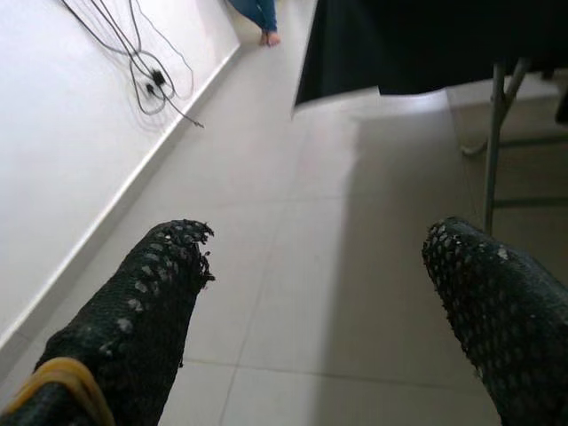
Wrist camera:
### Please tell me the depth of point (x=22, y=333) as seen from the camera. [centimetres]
The scene depth at point (x=22, y=333) is 110.8 centimetres.

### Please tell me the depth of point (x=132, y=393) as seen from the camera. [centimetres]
The scene depth at point (x=132, y=393) is 6.2 centimetres.

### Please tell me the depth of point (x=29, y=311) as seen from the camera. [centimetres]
The scene depth at point (x=29, y=311) is 113.2 centimetres.

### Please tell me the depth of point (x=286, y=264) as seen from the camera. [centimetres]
The scene depth at point (x=286, y=264) is 104.2 centimetres.

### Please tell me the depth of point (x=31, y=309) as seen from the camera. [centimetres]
The scene depth at point (x=31, y=309) is 113.8 centimetres.

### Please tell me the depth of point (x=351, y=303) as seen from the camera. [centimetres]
The scene depth at point (x=351, y=303) is 90.4 centimetres.

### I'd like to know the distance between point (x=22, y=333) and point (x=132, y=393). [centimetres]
Taking depth into account, point (x=22, y=333) and point (x=132, y=393) are 134.7 centimetres apart.

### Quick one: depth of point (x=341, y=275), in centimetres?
The camera sees point (x=341, y=275) at a depth of 96.4 centimetres.

